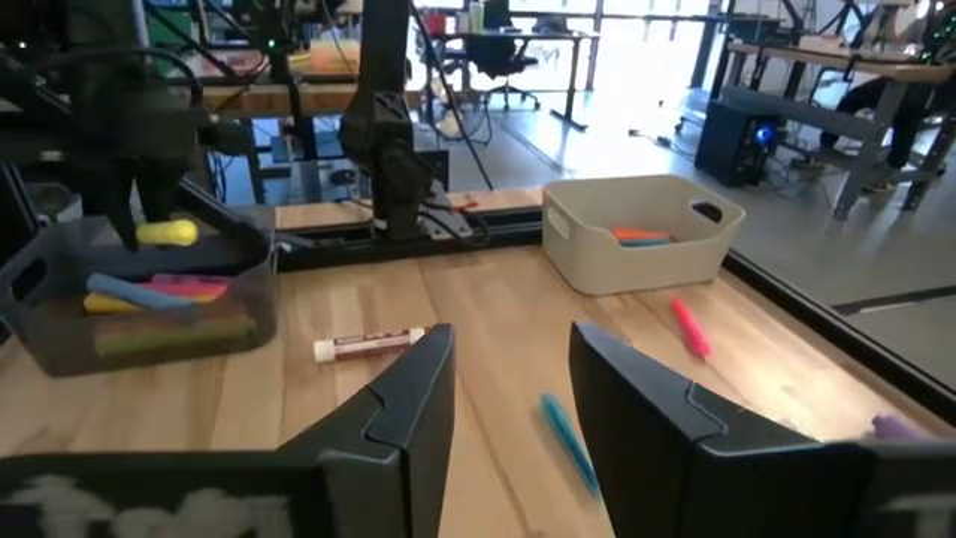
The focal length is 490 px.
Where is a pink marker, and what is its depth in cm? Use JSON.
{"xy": [695, 341], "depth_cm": 44.0}
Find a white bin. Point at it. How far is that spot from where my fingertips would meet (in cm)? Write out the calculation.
Where the fingertips would meet: pixel (522, 348), depth ≈ 10.9 cm
White bin: pixel (649, 202), depth ≈ 62.2 cm
Forward = object depth − fingertip depth = 62.2 − 10.9 = 51.3 cm
Right of the fingertips ≈ 21.2 cm
Down from the fingertips ≈ -9.8 cm
Total distance = √(forward² + right² + down²) = √(51.3² + 21.2² + (-9.8)²) = 56.4 cm
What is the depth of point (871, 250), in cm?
248.1
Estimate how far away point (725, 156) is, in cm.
320.1
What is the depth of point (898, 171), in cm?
291.5
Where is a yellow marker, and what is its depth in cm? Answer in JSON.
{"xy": [177, 232], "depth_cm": 40.2}
